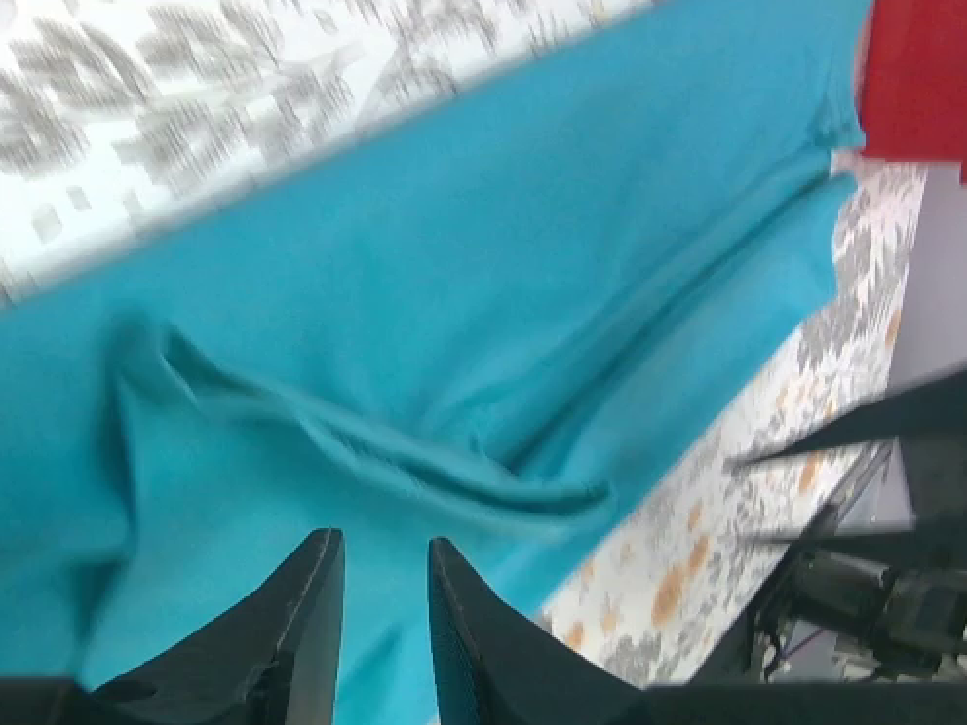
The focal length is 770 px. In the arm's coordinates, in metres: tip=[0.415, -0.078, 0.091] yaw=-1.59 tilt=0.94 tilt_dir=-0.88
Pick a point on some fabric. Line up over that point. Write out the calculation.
Fabric: pixel (47, 488)
Spot straight below the gripper: (199, 473)
Error right in the image ~ -0.037 m
Error up in the image ~ 0.005 m
Image right, in the arm's axes = (cos(yaw), sin(yaw)) = (cos(-1.59), sin(-1.59)) = (-0.019, -1.000)
Image up, in the arm's axes = (-sin(yaw), cos(yaw)) = (1.000, -0.019)
Move = error right * image right + error up * image up = -0.037 * (-0.019, -1.000) + 0.005 * (1.000, -0.019) = (0.006, 0.037) m
Goal = tip + move = (0.415, -0.078) + (0.006, 0.037) = (0.421, -0.041) m
Distance to move = sqrt(0.006**2 + 0.037**2) = 0.037 m
Lined up already (within 0.02 m)? 0.037 >= 0.02, so no
